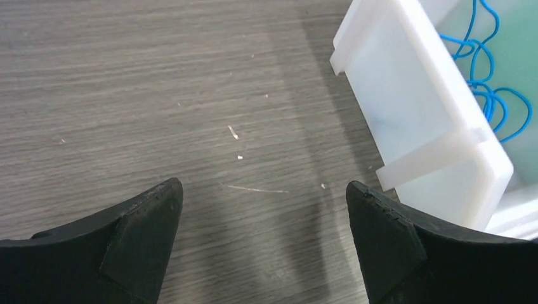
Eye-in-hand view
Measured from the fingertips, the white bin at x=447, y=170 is 8.8 cm away.
